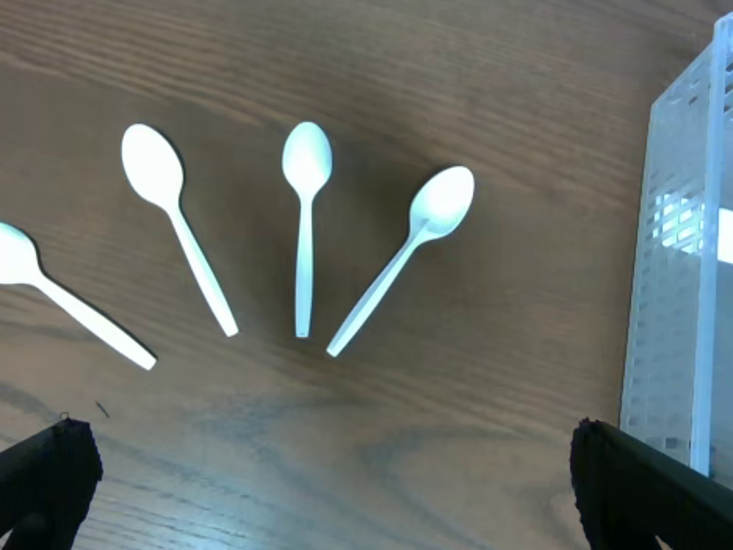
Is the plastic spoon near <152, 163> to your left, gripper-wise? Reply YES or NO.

YES

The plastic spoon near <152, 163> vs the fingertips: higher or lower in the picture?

Higher

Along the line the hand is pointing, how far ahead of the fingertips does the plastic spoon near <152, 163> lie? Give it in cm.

About 28.9 centimetres

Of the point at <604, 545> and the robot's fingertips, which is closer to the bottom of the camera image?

The point at <604, 545>

